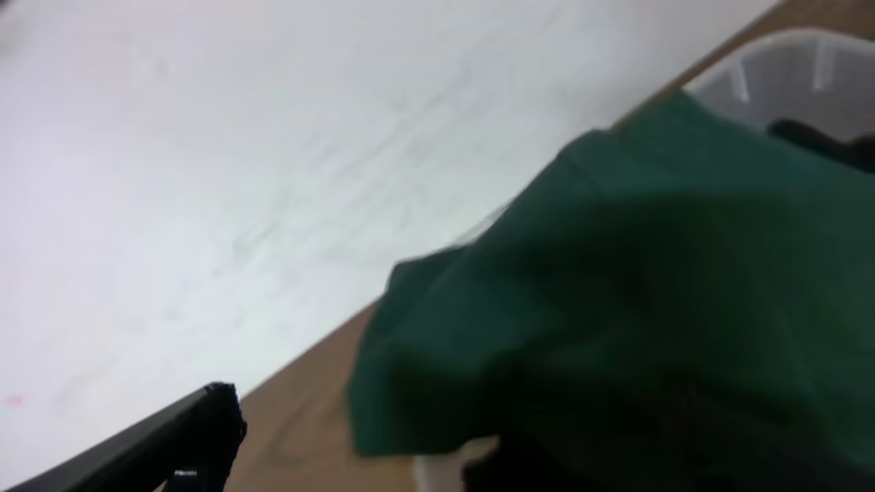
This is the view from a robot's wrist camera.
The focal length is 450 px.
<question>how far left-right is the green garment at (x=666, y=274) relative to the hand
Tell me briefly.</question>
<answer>Should be 7.8 centimeters to the right.</answer>
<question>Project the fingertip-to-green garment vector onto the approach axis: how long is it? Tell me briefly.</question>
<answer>Looks like 6.1 centimeters.</answer>
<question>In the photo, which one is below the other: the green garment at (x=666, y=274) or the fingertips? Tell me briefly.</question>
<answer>In the photo, the fingertips are below the green garment at (x=666, y=274).</answer>
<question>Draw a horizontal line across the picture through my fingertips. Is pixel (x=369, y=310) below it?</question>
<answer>No.</answer>
